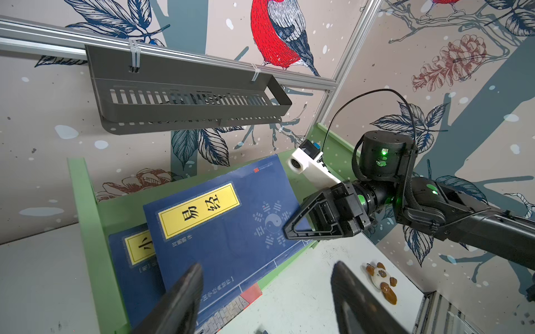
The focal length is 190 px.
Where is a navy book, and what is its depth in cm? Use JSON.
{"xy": [216, 225], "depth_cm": 22.7}
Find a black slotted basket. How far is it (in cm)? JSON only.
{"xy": [179, 94], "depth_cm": 40.7}
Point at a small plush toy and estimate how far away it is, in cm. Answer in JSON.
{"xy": [383, 281], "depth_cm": 61.1}
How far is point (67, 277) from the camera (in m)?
0.402
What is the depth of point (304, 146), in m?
0.300
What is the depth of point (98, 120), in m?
0.409
